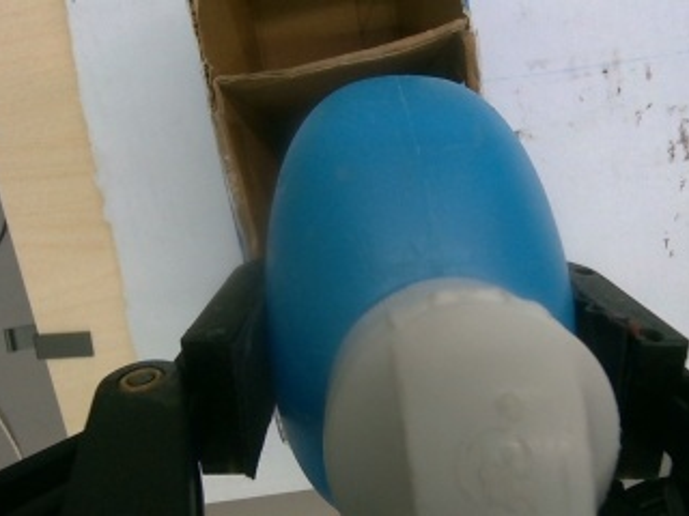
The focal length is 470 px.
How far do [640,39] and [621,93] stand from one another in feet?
0.126

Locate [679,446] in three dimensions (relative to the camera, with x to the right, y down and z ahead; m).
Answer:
(0.051, 0.029, 0.068)

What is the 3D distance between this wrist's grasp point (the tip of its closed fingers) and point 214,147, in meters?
0.270

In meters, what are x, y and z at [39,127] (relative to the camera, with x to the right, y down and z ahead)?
(-0.221, -0.095, 0.348)

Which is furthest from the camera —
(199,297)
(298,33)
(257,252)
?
(199,297)

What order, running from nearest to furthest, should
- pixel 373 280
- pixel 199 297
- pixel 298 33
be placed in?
pixel 373 280 → pixel 298 33 → pixel 199 297

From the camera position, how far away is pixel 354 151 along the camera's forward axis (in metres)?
0.083

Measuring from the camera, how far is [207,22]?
0.595ft

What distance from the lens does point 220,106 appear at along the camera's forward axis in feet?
0.563

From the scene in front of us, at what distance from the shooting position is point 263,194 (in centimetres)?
21.6

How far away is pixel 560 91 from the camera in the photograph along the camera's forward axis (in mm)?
332

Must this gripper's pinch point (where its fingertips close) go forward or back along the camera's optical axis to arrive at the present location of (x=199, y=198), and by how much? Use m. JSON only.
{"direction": "forward", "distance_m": 0.238}

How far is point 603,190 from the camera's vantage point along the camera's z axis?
0.345 metres

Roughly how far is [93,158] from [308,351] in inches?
13.17

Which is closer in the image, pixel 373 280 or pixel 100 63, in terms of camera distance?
pixel 373 280

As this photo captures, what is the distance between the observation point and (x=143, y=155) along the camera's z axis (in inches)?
13.61

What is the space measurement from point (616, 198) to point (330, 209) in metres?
0.342

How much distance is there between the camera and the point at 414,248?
0.237 ft

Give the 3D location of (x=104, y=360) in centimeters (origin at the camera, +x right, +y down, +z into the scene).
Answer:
(-19.2, 8.2, 38.2)

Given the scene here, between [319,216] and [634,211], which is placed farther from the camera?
[634,211]

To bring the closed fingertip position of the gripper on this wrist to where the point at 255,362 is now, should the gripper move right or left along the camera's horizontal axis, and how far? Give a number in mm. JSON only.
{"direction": "left", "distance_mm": 30}

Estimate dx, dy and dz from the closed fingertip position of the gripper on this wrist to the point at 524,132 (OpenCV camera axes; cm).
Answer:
(11.8, -10.1, 22.6)

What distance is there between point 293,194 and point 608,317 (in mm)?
60

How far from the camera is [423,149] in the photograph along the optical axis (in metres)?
0.081

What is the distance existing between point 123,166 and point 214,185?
66 millimetres

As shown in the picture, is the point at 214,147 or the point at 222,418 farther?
the point at 214,147
